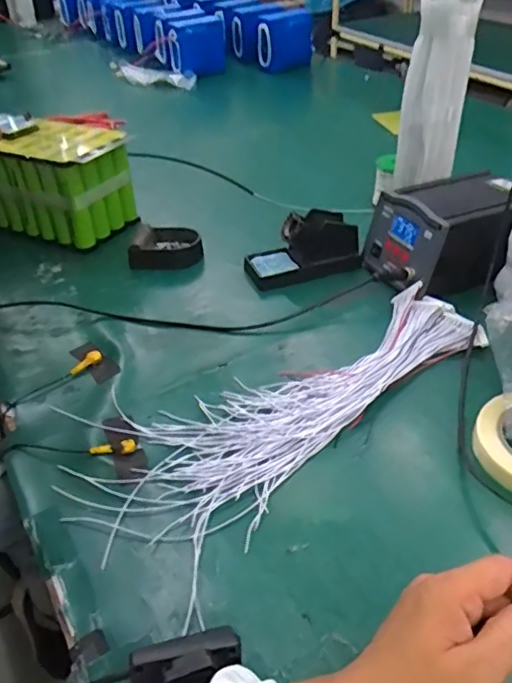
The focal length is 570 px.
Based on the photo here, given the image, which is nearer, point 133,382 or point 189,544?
point 189,544

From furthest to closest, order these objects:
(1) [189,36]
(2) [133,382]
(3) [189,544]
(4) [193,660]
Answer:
(1) [189,36], (2) [133,382], (3) [189,544], (4) [193,660]

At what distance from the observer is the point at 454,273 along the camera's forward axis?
0.687 m

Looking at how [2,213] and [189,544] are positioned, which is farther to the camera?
[2,213]

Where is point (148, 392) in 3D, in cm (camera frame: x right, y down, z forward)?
(-11.3, 5.4, 59.6)

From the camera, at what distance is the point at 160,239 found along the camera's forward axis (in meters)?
0.847

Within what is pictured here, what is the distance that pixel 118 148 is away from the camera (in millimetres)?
838

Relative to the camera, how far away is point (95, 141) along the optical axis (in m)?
0.852

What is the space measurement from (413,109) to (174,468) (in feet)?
1.781

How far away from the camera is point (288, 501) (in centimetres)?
48.8

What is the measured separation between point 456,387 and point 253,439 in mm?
223

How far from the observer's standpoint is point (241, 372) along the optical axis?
24.32 inches

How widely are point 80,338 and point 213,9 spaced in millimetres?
1493

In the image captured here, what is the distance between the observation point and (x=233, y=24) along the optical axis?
1.740 meters

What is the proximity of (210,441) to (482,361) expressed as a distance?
0.308 meters

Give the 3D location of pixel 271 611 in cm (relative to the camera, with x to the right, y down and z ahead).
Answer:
(1.1, 19.7, 41.5)

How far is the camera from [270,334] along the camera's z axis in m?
0.669

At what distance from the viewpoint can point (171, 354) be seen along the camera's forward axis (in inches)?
25.41

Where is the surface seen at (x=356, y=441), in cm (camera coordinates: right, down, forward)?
(9.5, 9.4, 53.7)

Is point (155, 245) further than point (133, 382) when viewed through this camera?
Yes

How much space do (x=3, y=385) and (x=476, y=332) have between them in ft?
1.698

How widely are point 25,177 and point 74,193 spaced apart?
0.226ft

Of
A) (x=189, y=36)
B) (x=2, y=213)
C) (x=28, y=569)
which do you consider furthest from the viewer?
(x=189, y=36)
